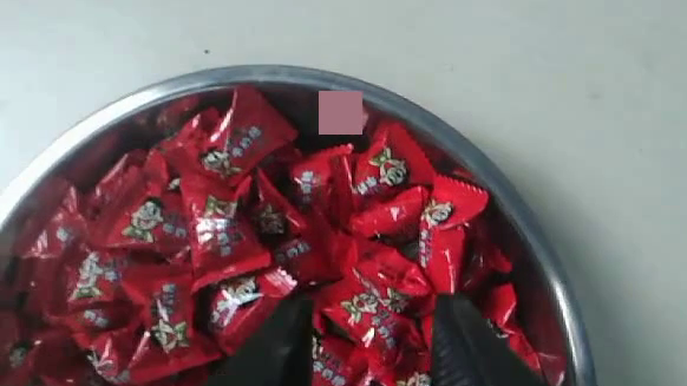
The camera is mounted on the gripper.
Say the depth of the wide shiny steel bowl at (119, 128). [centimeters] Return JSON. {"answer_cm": 22.6}
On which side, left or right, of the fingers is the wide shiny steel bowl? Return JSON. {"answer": "left"}
